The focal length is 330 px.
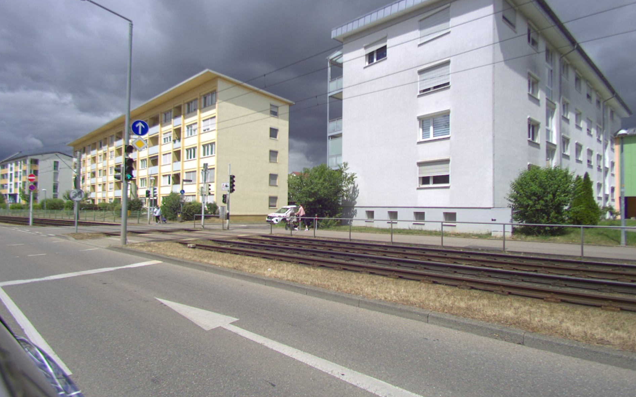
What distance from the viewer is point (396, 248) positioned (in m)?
12.4

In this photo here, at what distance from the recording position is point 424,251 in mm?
11743

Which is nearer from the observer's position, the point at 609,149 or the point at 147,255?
the point at 147,255

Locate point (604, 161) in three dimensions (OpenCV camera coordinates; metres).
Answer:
(27.58, -3.48, 32.76)

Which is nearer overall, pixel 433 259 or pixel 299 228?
pixel 433 259

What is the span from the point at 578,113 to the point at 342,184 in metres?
20.7

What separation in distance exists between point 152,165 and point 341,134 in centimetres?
3190

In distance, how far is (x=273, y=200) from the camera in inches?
1530

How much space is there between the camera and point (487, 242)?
13855mm

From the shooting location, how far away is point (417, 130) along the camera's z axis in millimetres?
19481

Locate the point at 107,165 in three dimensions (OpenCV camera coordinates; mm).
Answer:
(-36373, -5493, 57036)

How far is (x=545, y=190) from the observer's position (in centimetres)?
1429

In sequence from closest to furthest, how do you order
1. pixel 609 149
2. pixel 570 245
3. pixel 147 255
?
pixel 147 255 → pixel 570 245 → pixel 609 149

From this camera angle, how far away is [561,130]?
23496 millimetres

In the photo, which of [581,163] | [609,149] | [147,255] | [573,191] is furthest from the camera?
[609,149]

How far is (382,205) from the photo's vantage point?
21.2m

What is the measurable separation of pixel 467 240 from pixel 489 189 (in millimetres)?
3371

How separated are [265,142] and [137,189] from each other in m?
22.6

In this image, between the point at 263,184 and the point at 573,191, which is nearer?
the point at 573,191

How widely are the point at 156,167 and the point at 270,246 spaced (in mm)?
38152

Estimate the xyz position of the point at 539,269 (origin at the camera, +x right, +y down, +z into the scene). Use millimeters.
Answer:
(5478, 1702, 8394)

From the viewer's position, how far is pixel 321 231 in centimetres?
1997

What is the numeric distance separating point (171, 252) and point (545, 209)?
14.8 m
